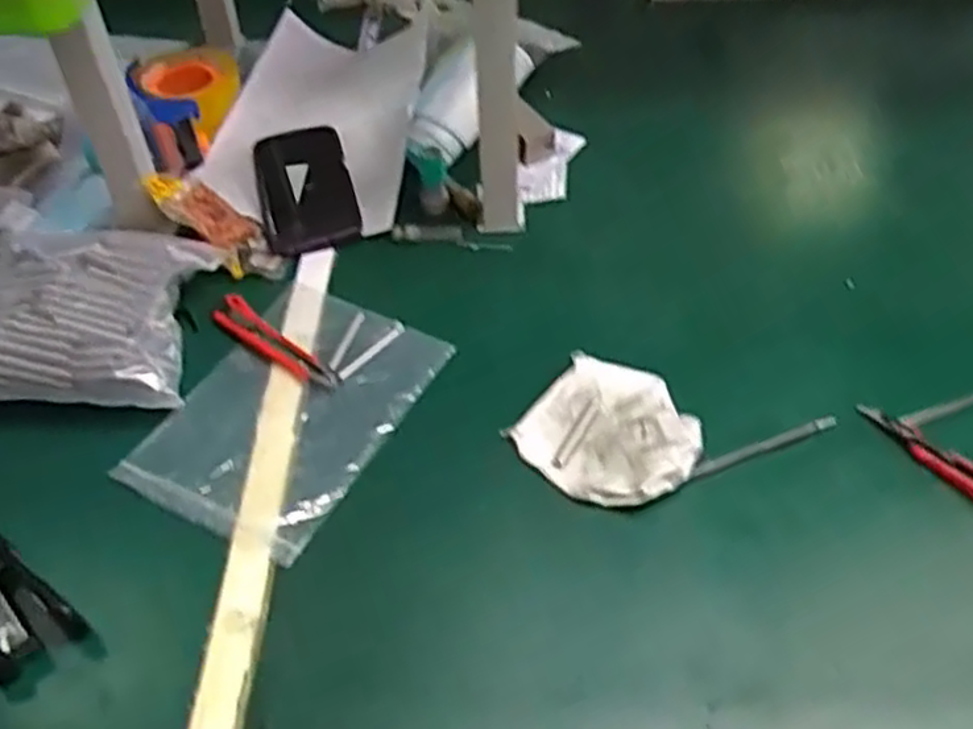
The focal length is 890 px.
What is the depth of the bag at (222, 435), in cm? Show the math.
Edge pixels: (362, 307), (196, 525)
Actual span ≈ 19.3 cm
Span in the image = √((362 − 196)² + (525 − 307)²) = 274 px
Depth = focal length × actual span ÷ span in the image = 890 × 19.3 ÷ 274 = 62.7 cm
